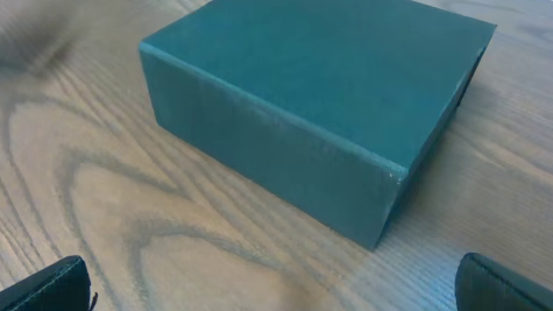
The range from the camera to the spot at (442, 78) is 24.0 cm.
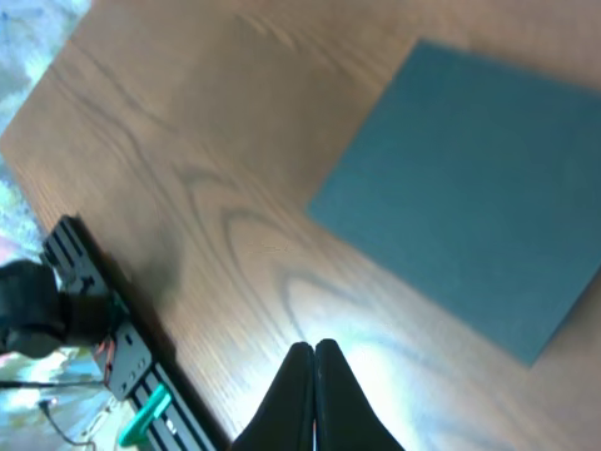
The range from the camera to the spot at (311, 247) is 43.1 cm.
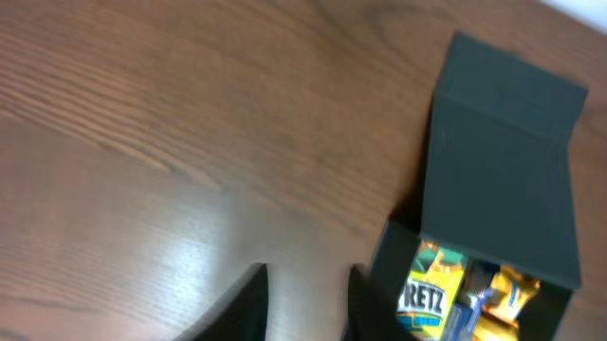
The range from the camera to the spot at (114, 152) is 33.7 cm.
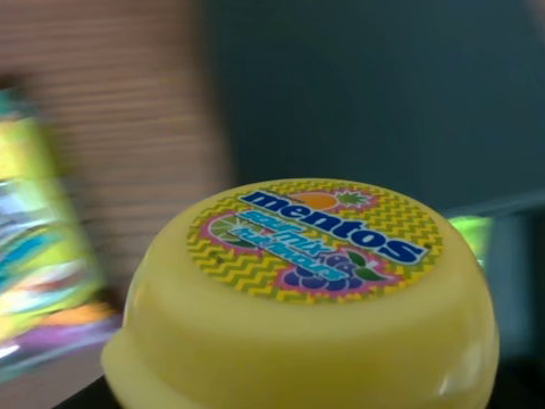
The range from the camera to the spot at (412, 50) is 19.4 cm.
